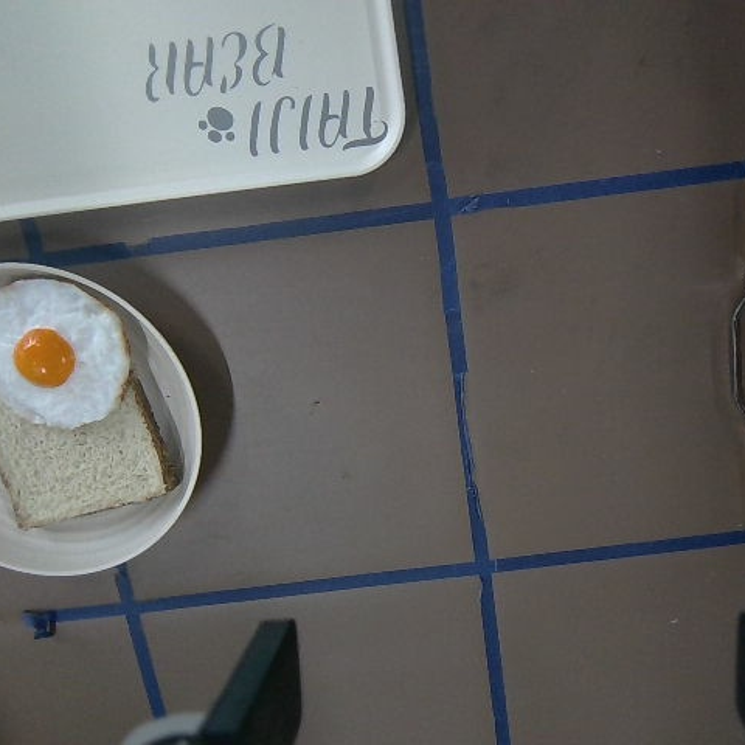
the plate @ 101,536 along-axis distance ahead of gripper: 29.8 cm
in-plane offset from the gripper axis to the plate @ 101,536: left: 24.4 cm; down: 8.2 cm
